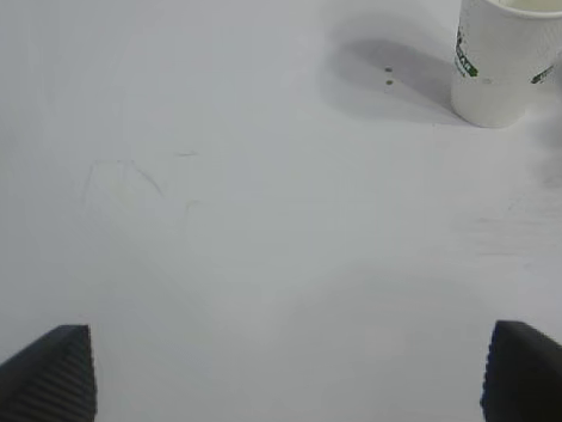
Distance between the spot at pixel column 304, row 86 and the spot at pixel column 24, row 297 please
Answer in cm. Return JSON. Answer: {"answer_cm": 25.6}
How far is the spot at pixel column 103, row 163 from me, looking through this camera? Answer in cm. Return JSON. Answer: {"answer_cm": 45.7}
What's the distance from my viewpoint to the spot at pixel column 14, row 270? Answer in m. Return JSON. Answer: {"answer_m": 0.408}
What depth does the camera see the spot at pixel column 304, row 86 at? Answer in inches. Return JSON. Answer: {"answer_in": 19.3}
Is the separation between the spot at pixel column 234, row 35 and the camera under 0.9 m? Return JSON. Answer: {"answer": true}
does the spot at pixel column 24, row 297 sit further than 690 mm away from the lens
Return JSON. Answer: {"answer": false}
